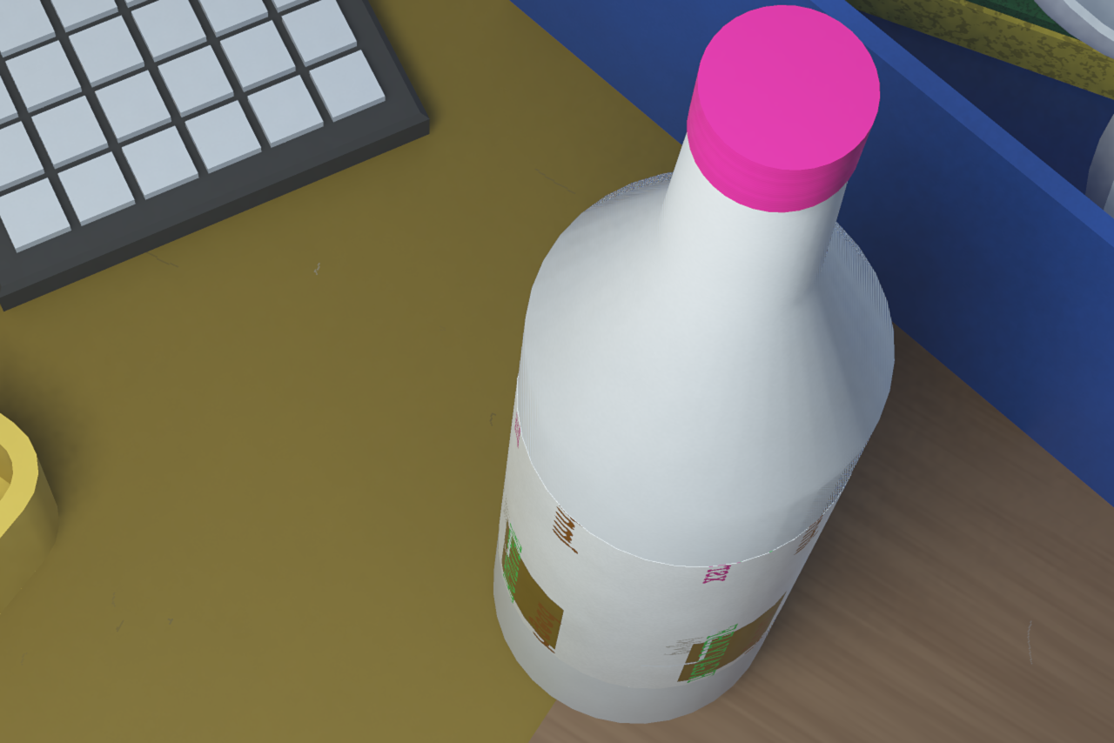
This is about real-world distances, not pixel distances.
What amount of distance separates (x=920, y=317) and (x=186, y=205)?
20.6 cm

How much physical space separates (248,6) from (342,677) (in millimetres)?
194

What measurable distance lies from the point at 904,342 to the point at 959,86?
0.268 ft

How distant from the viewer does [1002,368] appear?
2.342 feet

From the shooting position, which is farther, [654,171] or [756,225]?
[654,171]

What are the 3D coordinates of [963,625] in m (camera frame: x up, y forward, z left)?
(-0.069, 0.713, -0.110)

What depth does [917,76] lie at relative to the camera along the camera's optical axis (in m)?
0.635

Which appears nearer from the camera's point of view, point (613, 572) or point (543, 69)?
point (613, 572)

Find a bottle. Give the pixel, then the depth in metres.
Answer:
(696, 385), 0.498 metres

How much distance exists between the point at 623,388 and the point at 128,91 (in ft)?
0.907

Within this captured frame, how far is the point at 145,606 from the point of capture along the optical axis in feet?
2.305

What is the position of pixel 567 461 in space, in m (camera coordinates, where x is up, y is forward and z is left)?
(-0.018, 0.534, -0.002)

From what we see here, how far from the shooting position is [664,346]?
1.623 ft

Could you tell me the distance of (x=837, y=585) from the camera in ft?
2.345

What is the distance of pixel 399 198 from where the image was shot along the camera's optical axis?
2.454 feet

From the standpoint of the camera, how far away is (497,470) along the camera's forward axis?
2.367 ft

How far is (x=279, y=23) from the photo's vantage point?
2.459ft

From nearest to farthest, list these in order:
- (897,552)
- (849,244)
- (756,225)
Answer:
(756,225)
(849,244)
(897,552)
